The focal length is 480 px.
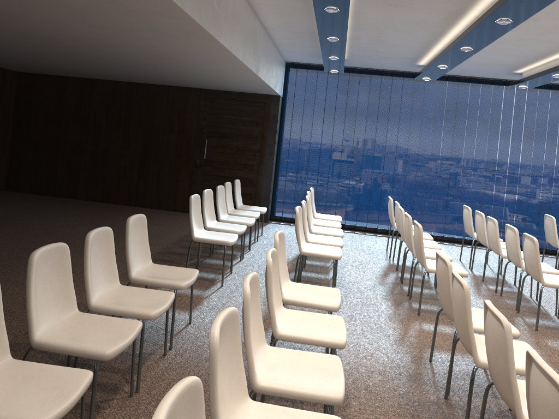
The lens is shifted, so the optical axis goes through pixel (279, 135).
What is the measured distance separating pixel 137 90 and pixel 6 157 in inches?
120

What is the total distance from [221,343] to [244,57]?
408cm

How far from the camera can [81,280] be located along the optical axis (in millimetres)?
4814

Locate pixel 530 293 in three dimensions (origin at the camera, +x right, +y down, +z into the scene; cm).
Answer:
(308, 193, 586)

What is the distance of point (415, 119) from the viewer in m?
9.10

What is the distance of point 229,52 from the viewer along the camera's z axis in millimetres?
4965

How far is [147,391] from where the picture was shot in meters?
2.92

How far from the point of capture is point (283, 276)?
12.5ft

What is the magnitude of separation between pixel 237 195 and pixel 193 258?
75.9 inches

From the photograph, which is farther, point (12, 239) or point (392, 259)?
point (392, 259)

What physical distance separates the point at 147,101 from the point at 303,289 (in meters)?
6.65

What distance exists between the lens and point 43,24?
448 centimetres

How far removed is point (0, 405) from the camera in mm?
1882

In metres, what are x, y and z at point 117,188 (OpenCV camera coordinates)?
(-3.22, 1.05, 9.53)

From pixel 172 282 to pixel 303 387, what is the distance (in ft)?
5.32

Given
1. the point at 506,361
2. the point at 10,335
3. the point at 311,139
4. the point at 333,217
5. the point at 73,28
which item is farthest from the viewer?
the point at 311,139

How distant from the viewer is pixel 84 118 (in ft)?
31.6

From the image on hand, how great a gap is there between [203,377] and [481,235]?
188 inches

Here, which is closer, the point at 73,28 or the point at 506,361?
the point at 506,361

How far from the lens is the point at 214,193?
9.35m

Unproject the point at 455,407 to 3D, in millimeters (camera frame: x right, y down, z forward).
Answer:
(1137, 1764, 3098)

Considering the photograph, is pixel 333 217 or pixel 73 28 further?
pixel 333 217

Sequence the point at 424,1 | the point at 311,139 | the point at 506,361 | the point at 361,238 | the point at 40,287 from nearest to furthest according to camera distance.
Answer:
the point at 506,361 → the point at 40,287 → the point at 424,1 → the point at 361,238 → the point at 311,139
